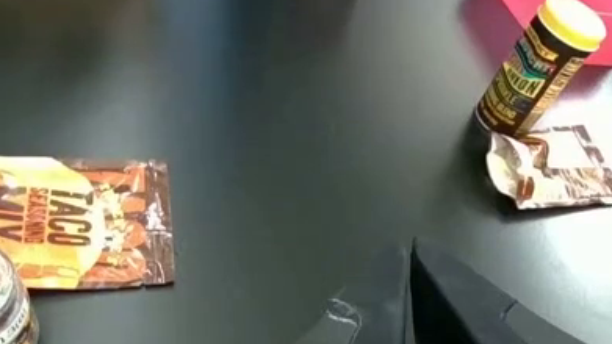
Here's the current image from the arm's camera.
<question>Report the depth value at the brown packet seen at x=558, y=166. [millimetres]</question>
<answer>381 millimetres from the camera.</answer>
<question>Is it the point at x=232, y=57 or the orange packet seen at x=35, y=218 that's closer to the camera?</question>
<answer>The nearer one is the orange packet seen at x=35, y=218.</answer>
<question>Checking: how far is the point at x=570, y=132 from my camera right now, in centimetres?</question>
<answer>Around 42.3 centimetres.</answer>
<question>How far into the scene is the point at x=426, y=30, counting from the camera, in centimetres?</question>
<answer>Maybe 48.0 centimetres.</answer>
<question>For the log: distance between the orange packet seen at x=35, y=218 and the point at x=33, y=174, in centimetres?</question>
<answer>Somewhere around 2.7 centimetres.</answer>
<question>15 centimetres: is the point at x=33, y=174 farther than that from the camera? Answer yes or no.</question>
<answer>yes</answer>
